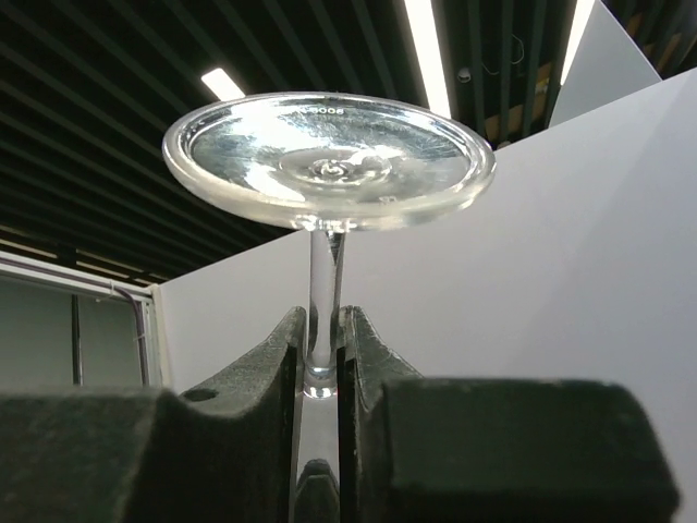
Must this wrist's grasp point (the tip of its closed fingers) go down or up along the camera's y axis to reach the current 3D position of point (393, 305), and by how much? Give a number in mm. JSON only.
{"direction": "down", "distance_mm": 49}

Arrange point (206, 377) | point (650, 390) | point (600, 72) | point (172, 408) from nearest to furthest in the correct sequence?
point (172, 408) → point (650, 390) → point (206, 377) → point (600, 72)

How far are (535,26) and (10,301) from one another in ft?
11.797

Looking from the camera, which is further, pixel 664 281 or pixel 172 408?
pixel 664 281

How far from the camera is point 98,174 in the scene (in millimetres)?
2234

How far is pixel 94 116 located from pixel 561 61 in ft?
8.174

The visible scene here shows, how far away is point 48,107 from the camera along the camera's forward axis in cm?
166.7

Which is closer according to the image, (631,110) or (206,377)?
(631,110)

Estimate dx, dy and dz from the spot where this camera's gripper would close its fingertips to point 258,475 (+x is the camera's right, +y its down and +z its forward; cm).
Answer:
(-0.5, 1.3, -8.8)

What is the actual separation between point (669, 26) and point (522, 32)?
3.412 ft

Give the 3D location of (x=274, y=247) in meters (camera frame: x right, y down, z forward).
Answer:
(-0.143, -0.034, 0.826)

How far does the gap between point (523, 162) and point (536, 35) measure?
1904 millimetres

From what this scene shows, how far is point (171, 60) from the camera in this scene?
5.490ft

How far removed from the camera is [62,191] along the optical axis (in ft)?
7.140

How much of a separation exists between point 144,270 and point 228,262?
2786 millimetres

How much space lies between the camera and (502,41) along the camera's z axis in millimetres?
2182

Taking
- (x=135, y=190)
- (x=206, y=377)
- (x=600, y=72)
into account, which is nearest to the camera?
(x=206, y=377)

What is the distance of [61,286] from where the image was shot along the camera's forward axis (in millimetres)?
698

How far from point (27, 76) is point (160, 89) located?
1.508 ft

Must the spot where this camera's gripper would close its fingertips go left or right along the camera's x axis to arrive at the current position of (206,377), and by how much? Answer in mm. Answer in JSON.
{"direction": "left", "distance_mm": 261}

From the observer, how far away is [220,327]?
82.2cm

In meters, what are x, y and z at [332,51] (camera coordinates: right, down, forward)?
(-0.073, -0.945, 1.885)

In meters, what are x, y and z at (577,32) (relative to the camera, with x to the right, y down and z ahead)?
(1.216, -1.242, 2.255)

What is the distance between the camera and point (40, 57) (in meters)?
1.523

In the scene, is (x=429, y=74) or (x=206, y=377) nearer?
(x=206, y=377)

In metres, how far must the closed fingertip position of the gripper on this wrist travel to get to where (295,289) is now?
0.643

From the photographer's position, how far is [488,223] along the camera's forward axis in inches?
27.13
